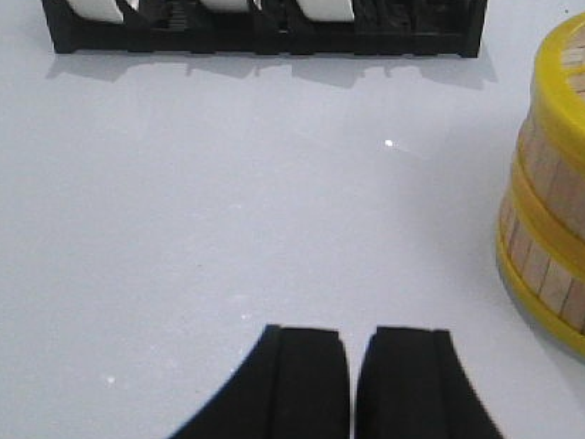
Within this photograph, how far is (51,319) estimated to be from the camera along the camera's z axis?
0.439 meters

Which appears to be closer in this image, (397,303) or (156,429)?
(156,429)

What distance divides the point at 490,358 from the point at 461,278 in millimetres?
66

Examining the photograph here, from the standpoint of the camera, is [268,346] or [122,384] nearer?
[268,346]

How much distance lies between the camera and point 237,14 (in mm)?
671

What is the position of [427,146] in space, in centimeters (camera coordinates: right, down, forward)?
(11.1, -6.0, 56.4)

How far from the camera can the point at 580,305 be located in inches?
15.16

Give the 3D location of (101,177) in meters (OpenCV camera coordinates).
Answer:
(-0.143, -0.031, 0.540)

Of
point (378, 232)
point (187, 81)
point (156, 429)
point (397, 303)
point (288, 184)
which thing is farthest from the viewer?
point (187, 81)

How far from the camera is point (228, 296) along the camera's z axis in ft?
1.471

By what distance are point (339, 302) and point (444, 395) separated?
0.349 metres

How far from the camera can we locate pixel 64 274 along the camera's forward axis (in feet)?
1.529

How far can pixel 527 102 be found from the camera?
608 millimetres

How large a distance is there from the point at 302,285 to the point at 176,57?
315 millimetres

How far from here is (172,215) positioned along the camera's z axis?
50.6 centimetres

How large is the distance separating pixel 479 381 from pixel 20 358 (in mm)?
265

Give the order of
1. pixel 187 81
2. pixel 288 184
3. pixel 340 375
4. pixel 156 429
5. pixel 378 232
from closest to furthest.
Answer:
1. pixel 340 375
2. pixel 156 429
3. pixel 378 232
4. pixel 288 184
5. pixel 187 81

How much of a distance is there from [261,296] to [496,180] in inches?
8.32

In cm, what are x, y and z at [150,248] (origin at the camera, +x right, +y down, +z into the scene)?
(-9.5, 2.0, 48.2)

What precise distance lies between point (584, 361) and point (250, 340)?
0.200 metres

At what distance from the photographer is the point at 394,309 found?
1.431 feet

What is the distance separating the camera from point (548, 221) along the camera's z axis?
385 mm

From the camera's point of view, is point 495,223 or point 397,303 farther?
point 495,223
